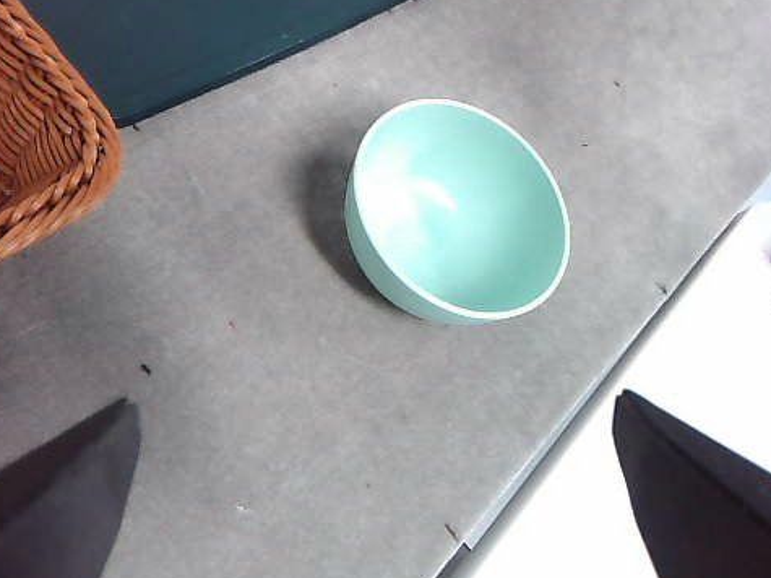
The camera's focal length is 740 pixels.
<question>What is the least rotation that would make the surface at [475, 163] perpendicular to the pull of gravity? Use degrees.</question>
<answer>67°</answer>
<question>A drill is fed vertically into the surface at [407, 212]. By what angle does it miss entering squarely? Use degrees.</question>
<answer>2°</answer>
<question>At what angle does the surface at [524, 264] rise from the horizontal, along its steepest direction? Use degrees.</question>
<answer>62°</answer>
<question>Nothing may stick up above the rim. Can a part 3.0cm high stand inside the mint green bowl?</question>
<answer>yep</answer>
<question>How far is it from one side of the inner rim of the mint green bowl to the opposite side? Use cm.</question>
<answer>11.2cm</answer>
